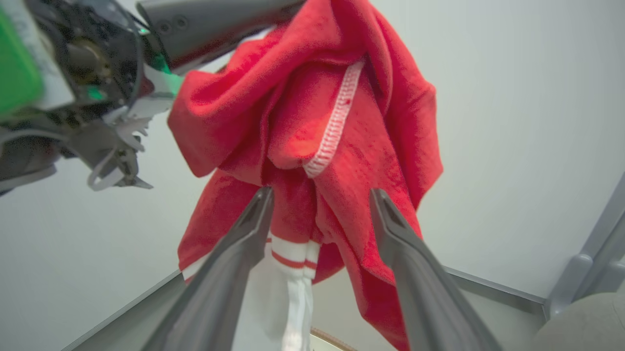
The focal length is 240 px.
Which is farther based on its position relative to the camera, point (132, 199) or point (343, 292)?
point (343, 292)

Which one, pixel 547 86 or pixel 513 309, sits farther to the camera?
pixel 513 309

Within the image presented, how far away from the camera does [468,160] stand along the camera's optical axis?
58.3 centimetres

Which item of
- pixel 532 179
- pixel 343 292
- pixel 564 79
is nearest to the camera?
pixel 564 79

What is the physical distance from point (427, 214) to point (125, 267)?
78.1 cm

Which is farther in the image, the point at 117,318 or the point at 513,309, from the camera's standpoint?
the point at 513,309

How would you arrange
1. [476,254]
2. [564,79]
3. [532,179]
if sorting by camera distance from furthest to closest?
1. [476,254]
2. [532,179]
3. [564,79]

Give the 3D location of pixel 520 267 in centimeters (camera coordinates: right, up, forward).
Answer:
(54.0, -19.7, 60.7)

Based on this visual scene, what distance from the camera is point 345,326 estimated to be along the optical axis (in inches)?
25.66

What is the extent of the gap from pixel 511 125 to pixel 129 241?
2.930 ft

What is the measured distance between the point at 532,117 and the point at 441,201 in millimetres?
268

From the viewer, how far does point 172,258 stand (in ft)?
2.131

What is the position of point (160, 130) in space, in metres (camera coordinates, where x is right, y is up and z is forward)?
(-0.359, 0.147, 0.565)

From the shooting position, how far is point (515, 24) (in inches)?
17.57

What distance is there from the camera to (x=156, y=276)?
24.35 inches

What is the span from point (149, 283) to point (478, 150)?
34.47 inches

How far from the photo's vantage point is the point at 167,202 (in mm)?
610

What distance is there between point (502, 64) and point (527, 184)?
0.885 feet

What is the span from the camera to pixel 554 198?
1.700ft

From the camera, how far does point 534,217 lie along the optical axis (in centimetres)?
55.1

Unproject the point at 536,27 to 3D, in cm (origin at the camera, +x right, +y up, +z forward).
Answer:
(42.7, 31.5, 43.2)

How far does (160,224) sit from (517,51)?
2.899 feet

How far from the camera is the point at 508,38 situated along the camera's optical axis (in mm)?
461
